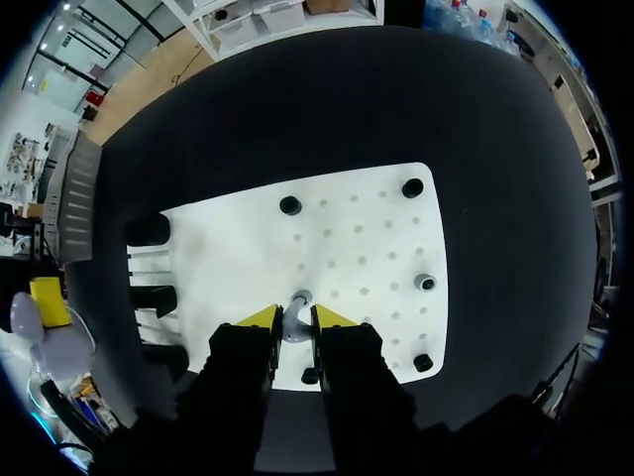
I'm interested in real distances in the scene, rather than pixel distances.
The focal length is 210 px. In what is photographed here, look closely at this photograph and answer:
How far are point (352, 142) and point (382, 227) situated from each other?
6.7 cm

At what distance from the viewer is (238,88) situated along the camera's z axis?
17.0 centimetres

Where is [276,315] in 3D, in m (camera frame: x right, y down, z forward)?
(-0.015, 0.046, 0.107)

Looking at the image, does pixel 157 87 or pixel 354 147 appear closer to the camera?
pixel 354 147

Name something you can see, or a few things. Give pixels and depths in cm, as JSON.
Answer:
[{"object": "earbud", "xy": [294, 328], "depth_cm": 10.6}, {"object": "board", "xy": [357, 249], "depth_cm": 12.8}]

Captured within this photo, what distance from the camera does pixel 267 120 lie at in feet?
0.519

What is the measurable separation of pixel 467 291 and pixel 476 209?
0.062m

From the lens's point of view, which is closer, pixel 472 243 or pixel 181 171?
pixel 472 243

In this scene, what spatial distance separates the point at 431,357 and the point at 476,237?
95 millimetres

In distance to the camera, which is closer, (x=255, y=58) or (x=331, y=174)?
(x=331, y=174)

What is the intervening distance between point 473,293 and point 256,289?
0.534 ft

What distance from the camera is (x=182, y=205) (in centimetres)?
15.9

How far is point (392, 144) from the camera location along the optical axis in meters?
0.136

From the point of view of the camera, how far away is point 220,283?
146mm

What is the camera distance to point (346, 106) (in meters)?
0.145

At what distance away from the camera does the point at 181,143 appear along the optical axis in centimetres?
17.8

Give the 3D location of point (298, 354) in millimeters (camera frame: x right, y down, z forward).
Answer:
(-4, 87, 130)

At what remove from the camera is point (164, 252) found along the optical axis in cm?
16.0
